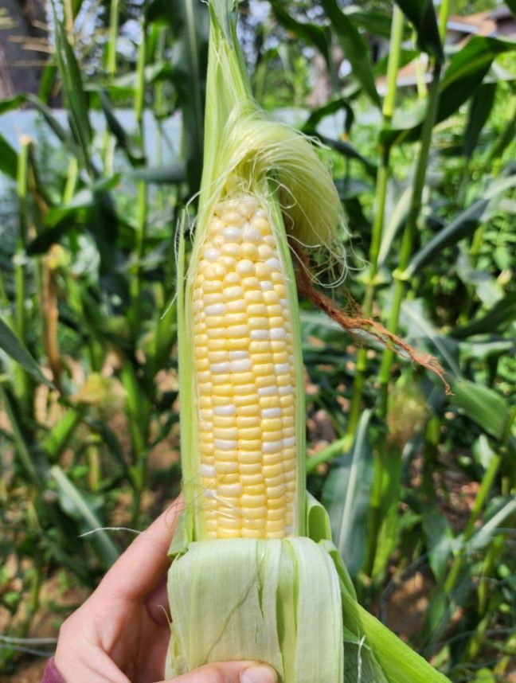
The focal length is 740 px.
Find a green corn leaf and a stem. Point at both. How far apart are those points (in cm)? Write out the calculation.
Green corn leaf: pixel (73, 90), depth ≈ 111.2 cm
Stem: pixel (396, 311), depth ≈ 121.8 cm
Difference in the image plane ≈ 60.3 cm
Depth difference = 121.8 - 111.2 = 10.6 cm
Straight-line distance = √(difference in the image plane² + depth difference²) = √(60.3² + 10.6²) = 61.2 cm
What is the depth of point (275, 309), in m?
0.886
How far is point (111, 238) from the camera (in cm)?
145.5
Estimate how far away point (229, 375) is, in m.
0.883
